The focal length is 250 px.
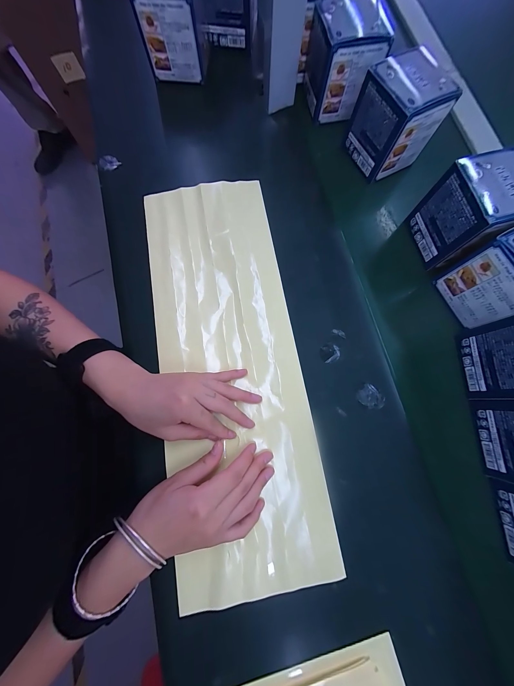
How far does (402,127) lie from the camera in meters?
0.29

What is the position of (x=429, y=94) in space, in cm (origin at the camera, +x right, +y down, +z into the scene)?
(20.0, -28.9, 28.7)

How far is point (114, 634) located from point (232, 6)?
6.892ft

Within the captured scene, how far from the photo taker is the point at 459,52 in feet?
2.98

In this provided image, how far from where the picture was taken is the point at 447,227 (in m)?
0.29

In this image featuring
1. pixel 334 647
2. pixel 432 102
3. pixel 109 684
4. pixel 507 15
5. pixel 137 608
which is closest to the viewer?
pixel 334 647

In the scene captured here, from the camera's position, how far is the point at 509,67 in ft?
2.90

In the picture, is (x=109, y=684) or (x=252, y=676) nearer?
(x=252, y=676)

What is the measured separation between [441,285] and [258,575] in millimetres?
396

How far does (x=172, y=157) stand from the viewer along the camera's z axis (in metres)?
1.14

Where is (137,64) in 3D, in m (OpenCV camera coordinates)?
(-0.419, -0.974, 0.863)

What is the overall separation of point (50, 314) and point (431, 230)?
45.9 centimetres

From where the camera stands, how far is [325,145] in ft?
1.22

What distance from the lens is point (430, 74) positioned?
28.5 centimetres

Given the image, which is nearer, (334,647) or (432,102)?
(334,647)

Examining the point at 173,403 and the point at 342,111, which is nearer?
the point at 173,403

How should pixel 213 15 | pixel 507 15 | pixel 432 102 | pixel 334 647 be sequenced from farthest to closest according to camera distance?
pixel 507 15 → pixel 213 15 → pixel 432 102 → pixel 334 647

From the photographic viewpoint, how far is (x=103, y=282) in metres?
1.21

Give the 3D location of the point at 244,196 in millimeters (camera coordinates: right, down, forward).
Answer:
(-18, -210, 353)

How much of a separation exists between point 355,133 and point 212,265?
0.28 metres

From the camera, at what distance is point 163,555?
0.717ft

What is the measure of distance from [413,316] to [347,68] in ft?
1.13

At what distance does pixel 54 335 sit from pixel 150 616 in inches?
65.46
